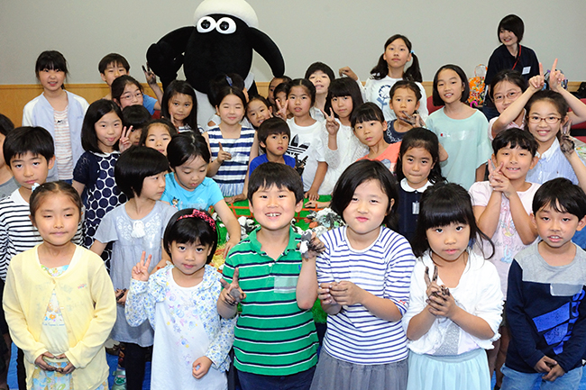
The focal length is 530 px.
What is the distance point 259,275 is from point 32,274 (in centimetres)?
80

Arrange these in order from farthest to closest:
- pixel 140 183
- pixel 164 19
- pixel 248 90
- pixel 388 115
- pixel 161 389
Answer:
pixel 164 19, pixel 248 90, pixel 388 115, pixel 140 183, pixel 161 389

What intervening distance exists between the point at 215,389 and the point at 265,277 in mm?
486

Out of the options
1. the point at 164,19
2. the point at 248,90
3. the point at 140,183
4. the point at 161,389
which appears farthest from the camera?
the point at 164,19

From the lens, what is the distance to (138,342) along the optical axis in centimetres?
214

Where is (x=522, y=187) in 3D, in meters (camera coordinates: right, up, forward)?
(0.95, 0.03, 2.20)

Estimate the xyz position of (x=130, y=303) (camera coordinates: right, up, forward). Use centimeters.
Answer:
(-56, -37, 184)

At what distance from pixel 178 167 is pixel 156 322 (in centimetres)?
84

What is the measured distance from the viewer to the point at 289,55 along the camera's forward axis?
235 inches

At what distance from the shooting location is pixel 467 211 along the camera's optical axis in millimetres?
1716

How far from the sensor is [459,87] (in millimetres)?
3086

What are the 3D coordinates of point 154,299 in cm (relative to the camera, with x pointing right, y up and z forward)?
(-48, -36, 185)

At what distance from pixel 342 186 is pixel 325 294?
1.19ft

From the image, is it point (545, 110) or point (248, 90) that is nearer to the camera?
point (545, 110)

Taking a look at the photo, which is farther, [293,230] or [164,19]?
[164,19]

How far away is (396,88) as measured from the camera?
3.19 m

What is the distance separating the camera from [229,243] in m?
2.26

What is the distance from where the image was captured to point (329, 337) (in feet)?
5.69

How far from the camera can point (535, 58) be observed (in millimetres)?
4664

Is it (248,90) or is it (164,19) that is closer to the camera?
(248,90)

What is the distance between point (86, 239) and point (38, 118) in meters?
1.30

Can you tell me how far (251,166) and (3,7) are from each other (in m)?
4.45

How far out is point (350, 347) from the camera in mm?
1672
